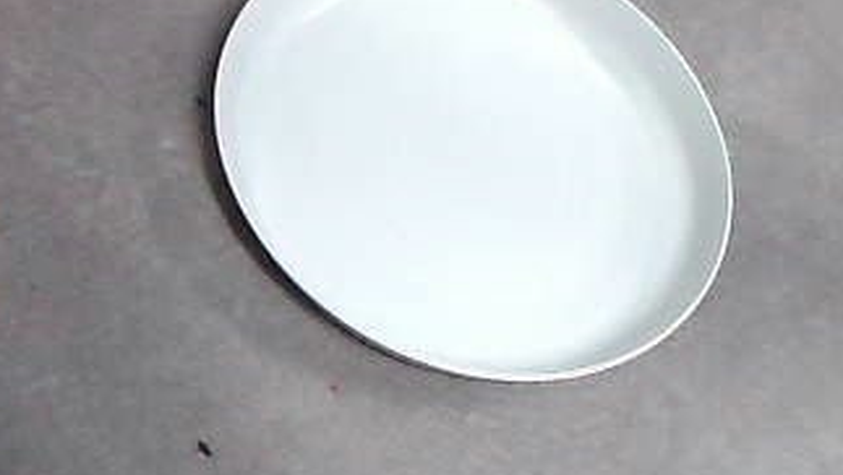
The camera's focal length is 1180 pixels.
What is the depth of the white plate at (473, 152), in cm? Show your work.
True size ≈ 18.7 cm
Edge pixels: (230, 32), (714, 274)
Size in pixels = √((714 - 230)² + (274 - 32)²) = 541 px
Depth = focal length · true size / size in pixels = 1180 · 18.7 / 541 = 40.8 cm
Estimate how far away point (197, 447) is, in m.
0.347
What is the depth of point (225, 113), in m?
0.386
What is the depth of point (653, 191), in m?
0.443
